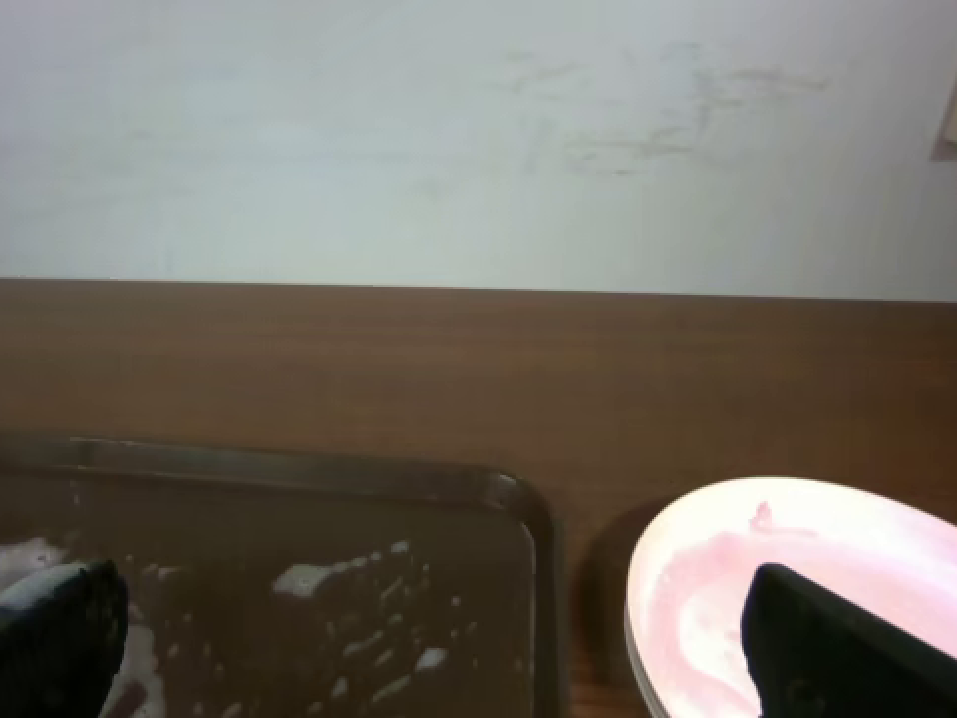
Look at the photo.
Straight-line distance, gripper fingertips to the dark brown tray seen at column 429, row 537?
Answer:
About 25.0 cm from the dark brown tray.
You're trying to reach the white plate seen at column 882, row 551. Move left or right?
Answer:
I'd say right.
How far ahead, along the approach direction, is the white plate from the gripper fingers?
Answer:
Approx. 17.2 cm.
